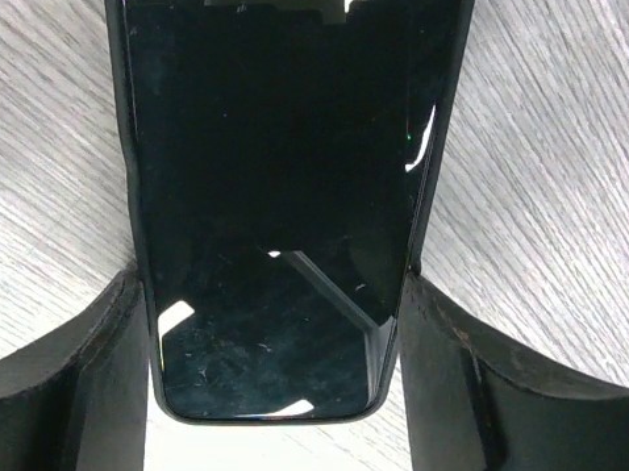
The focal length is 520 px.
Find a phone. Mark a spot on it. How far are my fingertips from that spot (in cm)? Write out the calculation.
Where the fingertips would meet: at (280, 288), depth ≈ 14.9 cm
Phone: at (286, 41), depth ≈ 10.9 cm
Ahead = object depth − fingertip depth = 10.9 − 14.9 = -4.0 cm
Right of the fingertips ≈ 0.2 cm
Down from the fingertips ≈ -5.7 cm
Straight-line distance = √(ahead² + right² + down²) = √((-4.0)² + 0.2² + (-5.7)²) = 7.0 cm
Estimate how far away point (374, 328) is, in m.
0.155
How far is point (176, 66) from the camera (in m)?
0.110
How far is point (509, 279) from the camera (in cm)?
16.8
